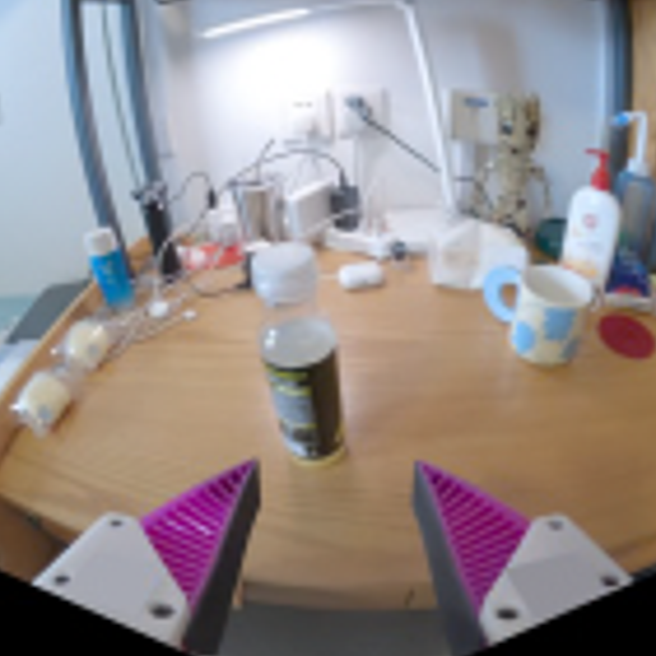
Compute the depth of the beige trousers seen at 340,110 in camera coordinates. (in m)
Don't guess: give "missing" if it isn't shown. missing
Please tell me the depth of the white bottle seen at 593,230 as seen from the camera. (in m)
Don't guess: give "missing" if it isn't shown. 0.444 metres
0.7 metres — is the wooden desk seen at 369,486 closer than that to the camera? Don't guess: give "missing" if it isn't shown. yes
